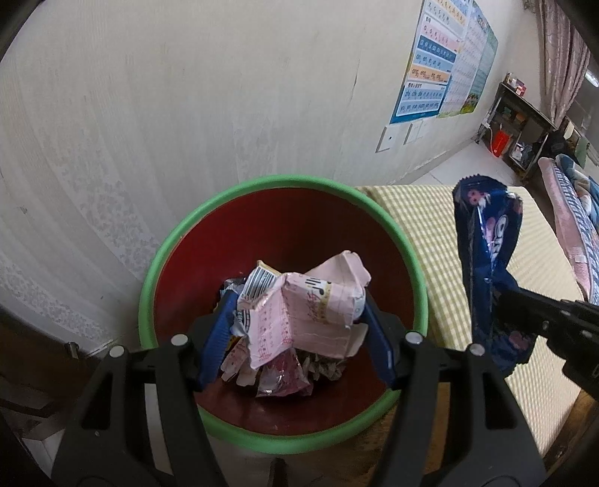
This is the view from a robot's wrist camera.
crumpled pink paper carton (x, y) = x=307, y=315
